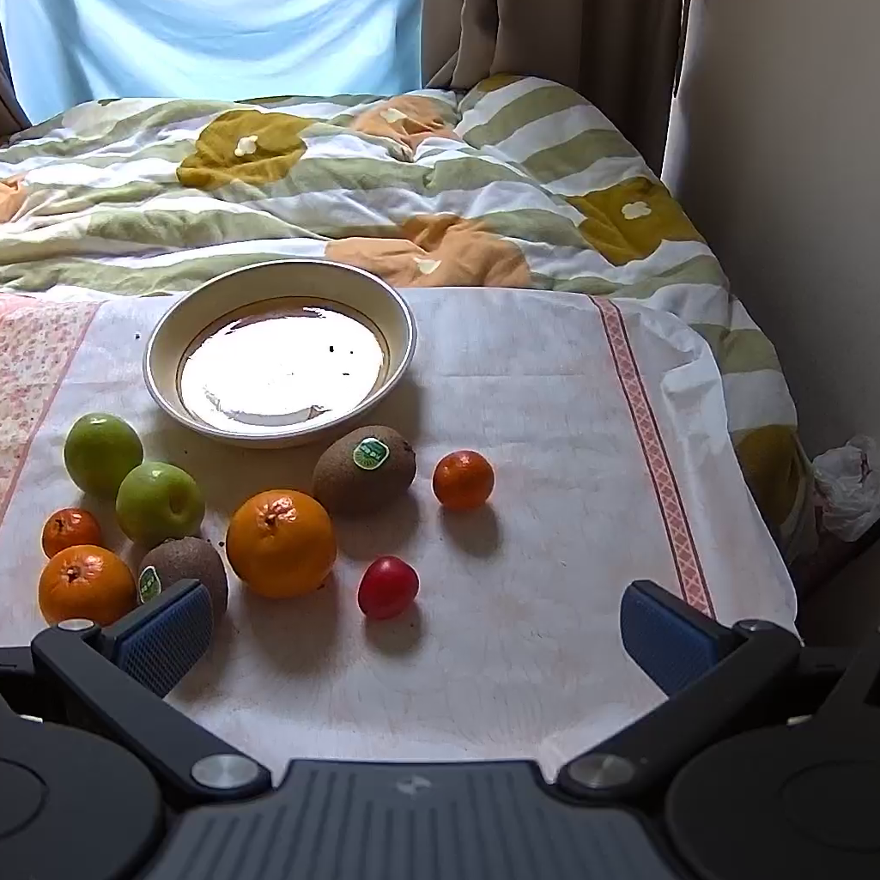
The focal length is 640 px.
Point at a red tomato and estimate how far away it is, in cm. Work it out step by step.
Location: (390, 582)
Opposite edges: (362, 611), (409, 565)
Apparent size = √((409 - 362)² + (611 - 565)²) = 66 px
Real size ≈ 3.6 cm
Depth = focal length × real size / apparent size = 640 × 3.6 / 66 = 34.9 cm
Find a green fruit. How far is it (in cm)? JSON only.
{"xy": [103, 446], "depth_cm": 37.2}
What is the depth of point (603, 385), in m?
0.471
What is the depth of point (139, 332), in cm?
50.9
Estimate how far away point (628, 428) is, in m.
0.441
